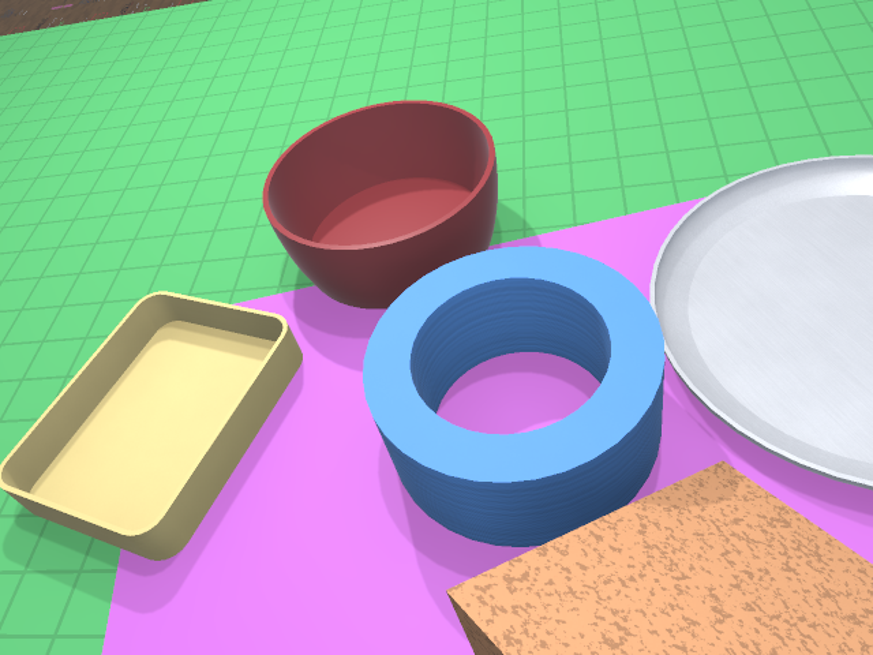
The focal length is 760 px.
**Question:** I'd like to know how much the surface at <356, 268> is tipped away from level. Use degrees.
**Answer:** 86

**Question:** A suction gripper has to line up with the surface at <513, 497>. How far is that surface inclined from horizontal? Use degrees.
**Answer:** 90

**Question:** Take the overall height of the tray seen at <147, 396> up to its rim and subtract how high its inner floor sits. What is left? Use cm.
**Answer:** 2.0

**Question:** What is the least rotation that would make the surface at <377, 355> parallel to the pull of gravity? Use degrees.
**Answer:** 90

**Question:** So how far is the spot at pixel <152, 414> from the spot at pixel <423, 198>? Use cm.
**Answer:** 18.5

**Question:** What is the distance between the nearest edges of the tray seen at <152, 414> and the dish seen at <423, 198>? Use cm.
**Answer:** 2.7

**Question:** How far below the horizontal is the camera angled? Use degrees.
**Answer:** 47

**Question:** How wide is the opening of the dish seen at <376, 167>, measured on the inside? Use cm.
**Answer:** 11.3

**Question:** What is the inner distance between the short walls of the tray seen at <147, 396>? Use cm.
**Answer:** 11.4

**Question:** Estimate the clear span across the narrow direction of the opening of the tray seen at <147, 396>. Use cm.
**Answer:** 8.8

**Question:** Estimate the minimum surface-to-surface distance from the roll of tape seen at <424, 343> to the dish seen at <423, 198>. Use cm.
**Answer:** 2.4

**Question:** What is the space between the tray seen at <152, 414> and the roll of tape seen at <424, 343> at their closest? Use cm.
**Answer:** 5.7

